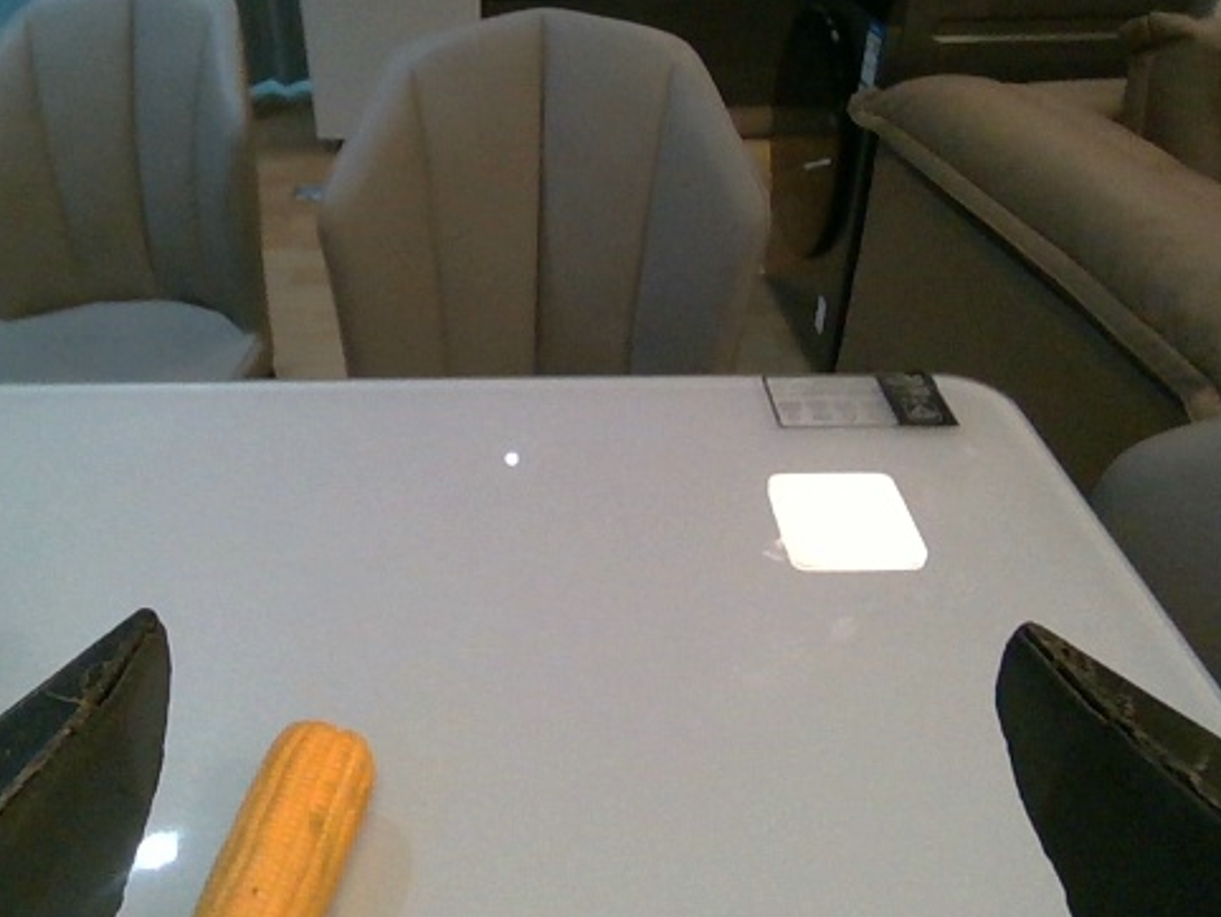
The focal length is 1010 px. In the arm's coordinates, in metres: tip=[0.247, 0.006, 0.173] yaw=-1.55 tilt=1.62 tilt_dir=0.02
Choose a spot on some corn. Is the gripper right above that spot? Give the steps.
Corn: pixel (272, 865)
Going straight down, the gripper lands: below the image
Gap right in the image ≈ -0.107 m
Gap up in the image ≈ 0.198 m
Image right, in the arm's axes = (cos(yaw), sin(yaw)) = (cos(-1.55), sin(-1.55)) = (0.021, -1.000)
Image up, in the arm's axes = (-sin(yaw), cos(yaw)) = (1.000, 0.021)
Move = gap right × image right + gap up × image up = -0.107 × (0.021, -1.000) + 0.198 × (1.000, 0.021) = (0.196, 0.111) m
Goal = tip + move = (0.247, 0.006) + (0.196, 0.111) = (0.443, 0.117) m
Distance to move = √(0.196² + 0.111²) = 0.225 m
Lined up (within 0.02 m)? 0.225 ≥ 0.02, so no
